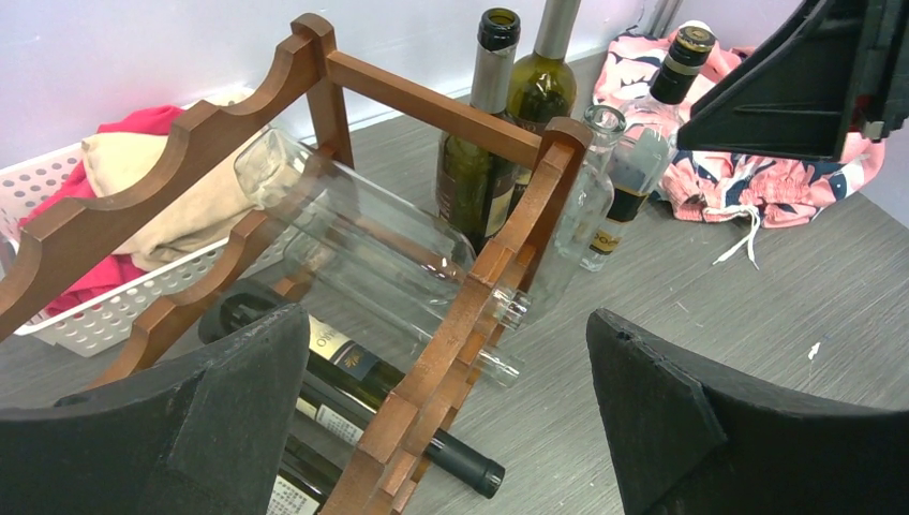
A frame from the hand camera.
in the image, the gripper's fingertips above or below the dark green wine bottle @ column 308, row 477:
above
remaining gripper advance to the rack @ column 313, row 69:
253 mm
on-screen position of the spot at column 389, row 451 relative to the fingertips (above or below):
below
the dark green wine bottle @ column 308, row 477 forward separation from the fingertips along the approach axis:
16 mm
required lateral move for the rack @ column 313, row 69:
left
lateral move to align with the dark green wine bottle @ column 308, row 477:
108 mm to the left
